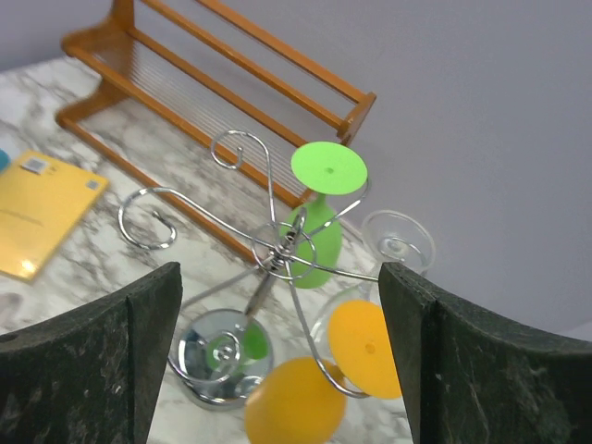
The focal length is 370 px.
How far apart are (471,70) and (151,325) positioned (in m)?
0.55

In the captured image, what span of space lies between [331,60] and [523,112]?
0.31 metres

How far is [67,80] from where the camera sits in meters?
0.78

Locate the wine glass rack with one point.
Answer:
[219,355]

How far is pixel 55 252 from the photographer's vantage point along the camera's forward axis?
22.07 inches

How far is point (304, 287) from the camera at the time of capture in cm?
46.0

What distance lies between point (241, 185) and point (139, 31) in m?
0.35

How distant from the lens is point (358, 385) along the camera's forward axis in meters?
0.24

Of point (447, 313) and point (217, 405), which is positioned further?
point (217, 405)

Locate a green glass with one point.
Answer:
[322, 235]

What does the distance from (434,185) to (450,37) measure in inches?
9.30

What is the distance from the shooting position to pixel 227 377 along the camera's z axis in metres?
0.52

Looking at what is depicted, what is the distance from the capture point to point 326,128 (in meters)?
0.65

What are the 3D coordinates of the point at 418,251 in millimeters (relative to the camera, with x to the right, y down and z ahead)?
(108, 25, 327)

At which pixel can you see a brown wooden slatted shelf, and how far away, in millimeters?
(214, 83), 669 millimeters

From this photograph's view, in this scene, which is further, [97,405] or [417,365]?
[417,365]

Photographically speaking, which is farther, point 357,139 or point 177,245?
point 357,139

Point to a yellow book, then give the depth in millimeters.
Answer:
[42, 208], 581 millimeters

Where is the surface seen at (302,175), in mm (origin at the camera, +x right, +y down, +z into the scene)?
(5, -46, 345)

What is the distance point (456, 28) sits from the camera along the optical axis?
0.50m

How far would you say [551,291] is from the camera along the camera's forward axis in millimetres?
615

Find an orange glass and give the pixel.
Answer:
[296, 402]
